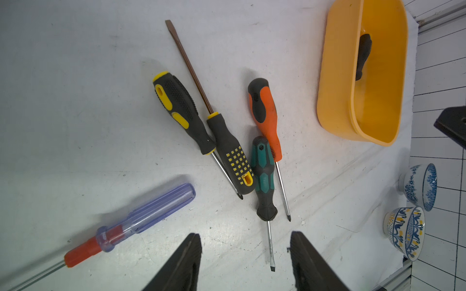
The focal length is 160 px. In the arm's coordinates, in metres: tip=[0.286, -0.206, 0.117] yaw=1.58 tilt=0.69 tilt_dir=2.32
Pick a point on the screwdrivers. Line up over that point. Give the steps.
Screwdrivers: pixel (181, 110)
Going straight down, the gripper lands at: (196, 196)
Gap right in the image ≈ -0.015 m
Gap up in the image ≈ 0.079 m
Image right, in the arm's axes = (cos(yaw), sin(yaw)) = (cos(1.58), sin(1.58)) = (-0.009, 1.000)
Image up, in the arm's axes = (-sin(yaw), cos(yaw)) = (-1.000, -0.009)
Move = gap right · image right + gap up · image up = -0.015 · (-0.009, 1.000) + 0.079 · (-1.000, -0.009) = (-0.079, -0.016) m
Goal = tip + move = (0.286, -0.206) + (-0.079, -0.016) = (0.207, -0.222) m
Distance to move = √((-0.079)² + (-0.016)²) = 0.081 m
Already lined up (within 0.02 m)? 0.081 ≥ 0.02, so no
